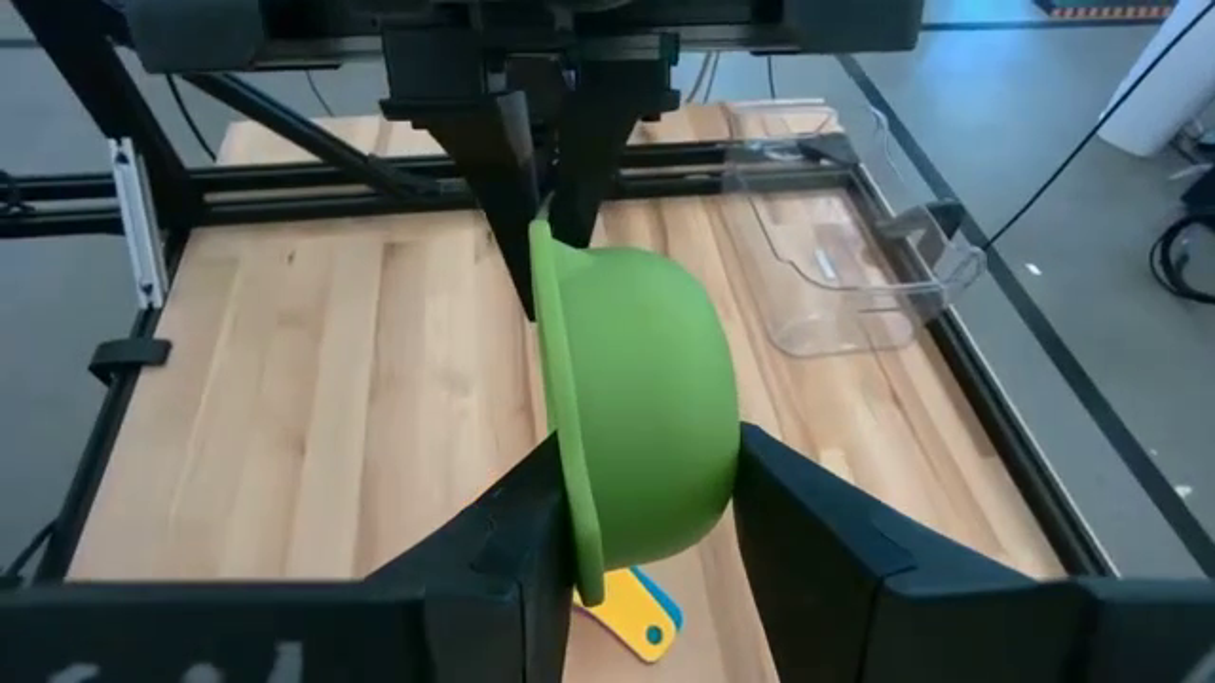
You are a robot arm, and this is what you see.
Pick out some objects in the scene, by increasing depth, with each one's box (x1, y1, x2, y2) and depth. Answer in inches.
yellow and blue utensil: [575, 567, 683, 664], 14.9 in
clear plastic container: [721, 101, 985, 357], 25.0 in
white cylindrical object: [1099, 0, 1215, 156], 82.2 in

